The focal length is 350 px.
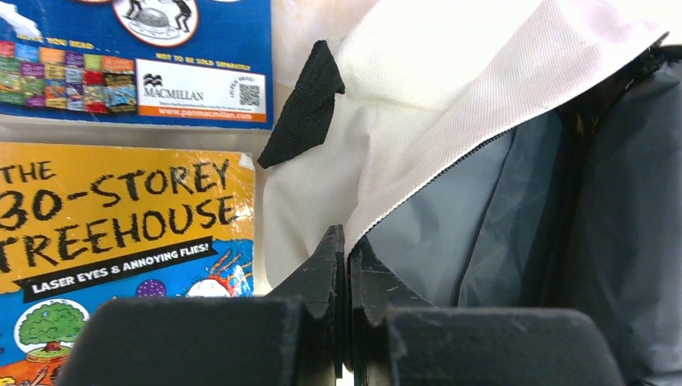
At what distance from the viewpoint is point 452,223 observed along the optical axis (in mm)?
270

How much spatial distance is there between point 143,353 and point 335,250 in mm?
84

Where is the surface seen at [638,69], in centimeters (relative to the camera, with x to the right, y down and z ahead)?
(22.4, -9.5, 26.3)

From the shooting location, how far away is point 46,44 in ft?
0.508

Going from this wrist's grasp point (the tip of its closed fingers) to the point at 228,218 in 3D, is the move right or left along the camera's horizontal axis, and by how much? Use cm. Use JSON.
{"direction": "left", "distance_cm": 6.9}

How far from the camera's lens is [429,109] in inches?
7.11

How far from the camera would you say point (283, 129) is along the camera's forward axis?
18.0cm

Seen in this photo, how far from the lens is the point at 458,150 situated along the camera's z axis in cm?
13.4

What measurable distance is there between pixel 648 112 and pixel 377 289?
293 mm

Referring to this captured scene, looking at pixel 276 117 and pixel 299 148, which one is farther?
pixel 276 117

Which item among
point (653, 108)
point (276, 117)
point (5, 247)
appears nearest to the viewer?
point (5, 247)

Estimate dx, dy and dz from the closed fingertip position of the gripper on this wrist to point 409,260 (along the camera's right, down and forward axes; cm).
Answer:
(4.6, 3.0, 10.7)

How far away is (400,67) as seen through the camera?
0.580ft

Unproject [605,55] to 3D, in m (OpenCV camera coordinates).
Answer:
(0.117, -0.063, 0.156)

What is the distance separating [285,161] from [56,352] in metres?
0.145

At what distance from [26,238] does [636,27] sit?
0.311 meters

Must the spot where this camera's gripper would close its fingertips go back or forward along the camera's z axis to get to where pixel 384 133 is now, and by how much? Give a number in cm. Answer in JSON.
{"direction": "forward", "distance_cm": 2.8}

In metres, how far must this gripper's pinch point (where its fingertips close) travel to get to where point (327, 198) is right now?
0.037

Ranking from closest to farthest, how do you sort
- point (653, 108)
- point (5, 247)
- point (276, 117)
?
point (5, 247), point (276, 117), point (653, 108)

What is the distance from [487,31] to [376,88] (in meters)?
0.065

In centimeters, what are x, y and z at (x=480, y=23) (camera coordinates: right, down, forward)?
(6.9, -8.8, 17.8)

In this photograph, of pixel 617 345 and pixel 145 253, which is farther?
pixel 617 345

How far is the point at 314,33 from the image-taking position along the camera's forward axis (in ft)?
0.795

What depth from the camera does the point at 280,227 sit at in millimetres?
192

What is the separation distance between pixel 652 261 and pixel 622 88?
136 millimetres

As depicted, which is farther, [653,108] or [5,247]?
[653,108]

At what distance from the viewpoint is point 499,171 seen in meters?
0.285
